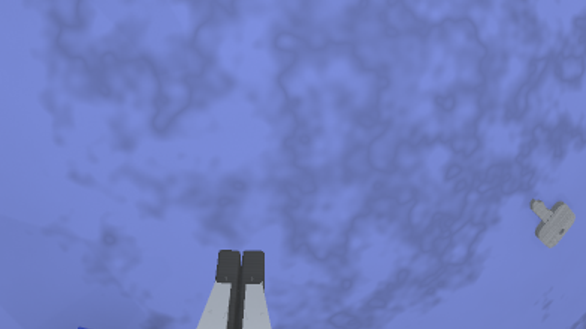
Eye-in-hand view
Question: Length of the straight line joining the spot at <211, 120> and the key at pixel <552, 222>?
Answer: 7.2 inches

Question: Please tell me the depth of the key at pixel <552, 222> as seen from the camera.
Answer: 7.5 inches

Question: distance from camera to the spot at <211, 120>?
Answer: 5.5 inches

Question: Who is nearer to the camera, the spot at <153, 262> or the spot at <166, 108>?
Answer: The spot at <166, 108>

Question: Compute the depth of the spot at <17, 165> in camera coordinates.
Answer: 5.2 inches

Question: The spot at <150, 304> and the spot at <271, 15>: which of them is farther from the lens?
Answer: The spot at <150, 304>

Question: Has the spot at <244, 111> got more than 10 inches of space between it and the camera? Return a boolean.
Answer: False

